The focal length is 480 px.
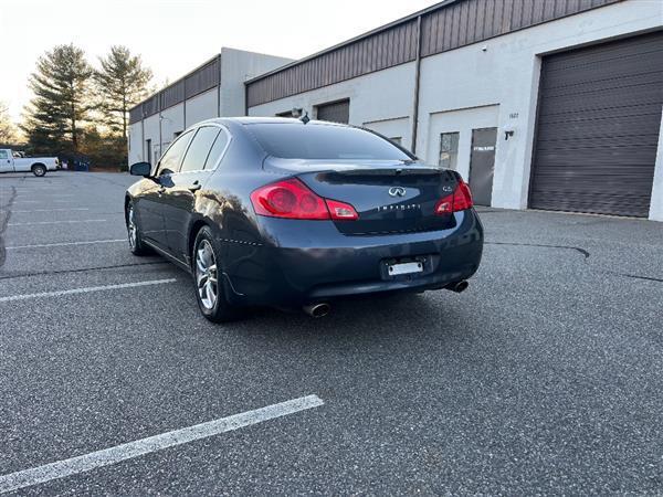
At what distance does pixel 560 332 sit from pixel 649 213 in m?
8.96

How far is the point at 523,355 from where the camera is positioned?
3.00 m

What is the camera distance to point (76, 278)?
485 centimetres

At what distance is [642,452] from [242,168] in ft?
8.85

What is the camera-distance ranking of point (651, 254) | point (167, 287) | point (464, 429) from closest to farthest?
point (464, 429) < point (167, 287) < point (651, 254)

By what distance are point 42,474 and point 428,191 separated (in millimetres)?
2503

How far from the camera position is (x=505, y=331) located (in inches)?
134

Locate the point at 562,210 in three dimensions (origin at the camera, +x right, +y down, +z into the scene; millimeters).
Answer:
(5994, -987, 12539)

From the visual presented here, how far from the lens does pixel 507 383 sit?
261 cm

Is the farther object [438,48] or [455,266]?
[438,48]

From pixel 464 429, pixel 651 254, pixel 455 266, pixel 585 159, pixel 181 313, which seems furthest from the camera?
pixel 585 159

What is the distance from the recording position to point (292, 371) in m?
2.76

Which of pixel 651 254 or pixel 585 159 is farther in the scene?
pixel 585 159

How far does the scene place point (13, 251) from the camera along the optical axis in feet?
20.8

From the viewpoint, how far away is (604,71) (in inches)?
441

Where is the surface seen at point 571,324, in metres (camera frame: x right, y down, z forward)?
(1.77, 0.56, 3.56)

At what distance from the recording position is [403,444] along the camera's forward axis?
6.72 feet

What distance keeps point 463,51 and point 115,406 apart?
14677 mm

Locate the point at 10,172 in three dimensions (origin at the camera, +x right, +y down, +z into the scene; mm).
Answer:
(-23201, -5471, 35000)

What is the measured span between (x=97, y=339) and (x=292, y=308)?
1384 millimetres

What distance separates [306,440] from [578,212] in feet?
39.4

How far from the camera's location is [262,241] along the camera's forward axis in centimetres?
286

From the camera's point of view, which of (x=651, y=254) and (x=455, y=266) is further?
(x=651, y=254)
